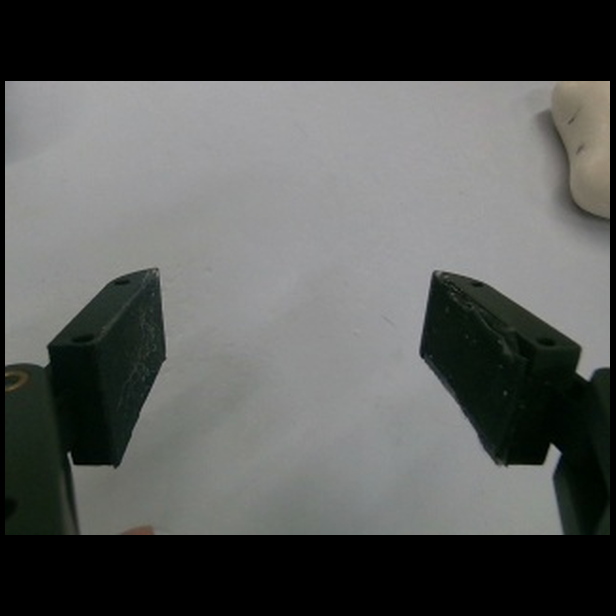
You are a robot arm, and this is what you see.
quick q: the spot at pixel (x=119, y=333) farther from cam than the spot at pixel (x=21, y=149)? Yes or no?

No.

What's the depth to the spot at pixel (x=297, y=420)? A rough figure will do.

14 cm.

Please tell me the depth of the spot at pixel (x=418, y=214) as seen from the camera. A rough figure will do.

20 cm.

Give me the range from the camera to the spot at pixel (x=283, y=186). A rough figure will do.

19 cm.

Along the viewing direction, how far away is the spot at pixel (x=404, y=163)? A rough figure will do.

21 cm.

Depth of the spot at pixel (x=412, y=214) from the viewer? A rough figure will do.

19 cm.

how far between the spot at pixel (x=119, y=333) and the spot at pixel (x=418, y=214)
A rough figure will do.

15 cm.

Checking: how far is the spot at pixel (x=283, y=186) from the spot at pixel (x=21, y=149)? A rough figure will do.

11 cm.

